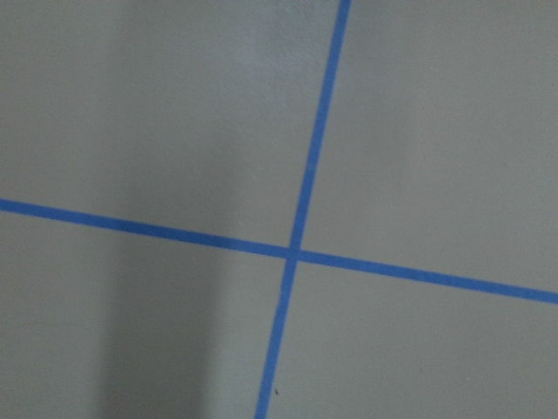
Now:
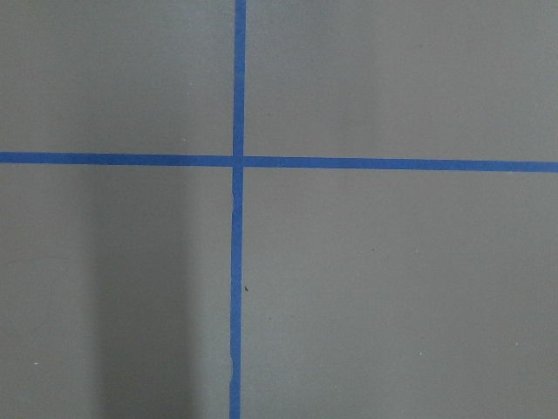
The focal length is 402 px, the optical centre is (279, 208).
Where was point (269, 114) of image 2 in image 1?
[334, 211]
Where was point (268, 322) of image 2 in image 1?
out of view
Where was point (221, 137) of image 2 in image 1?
[281, 226]
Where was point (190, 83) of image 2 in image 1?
[259, 165]
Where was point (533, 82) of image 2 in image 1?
out of view
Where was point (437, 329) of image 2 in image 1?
out of view
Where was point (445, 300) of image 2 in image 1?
out of view
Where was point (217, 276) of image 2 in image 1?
[248, 372]
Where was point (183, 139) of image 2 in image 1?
[241, 221]
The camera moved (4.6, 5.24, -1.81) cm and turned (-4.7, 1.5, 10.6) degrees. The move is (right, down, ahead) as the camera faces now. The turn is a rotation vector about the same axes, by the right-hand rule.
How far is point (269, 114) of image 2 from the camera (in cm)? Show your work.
In image 1: (334, 211)
Lens distortion: small
Corrected for the turn = (334, 211) rotated by (4.7, -1.5, -10.6) degrees = (320, 169)
Parallax in y = 169 − 114 = 55 px
Pixels from centre = 169 − 208 = -39 px
Depth = (focal length × move down − pixels from centre × move ahead) / parallax = (402 × 5.24 − (-39) × (-1.81)) / 55 = (2106.48 − 70.59) / 55 = 2035.89 / 55 = 37.0 cm
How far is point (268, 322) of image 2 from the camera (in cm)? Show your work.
In image 1: out of view, so can't triangulate
Estimated depth ≈ 37.9 cm
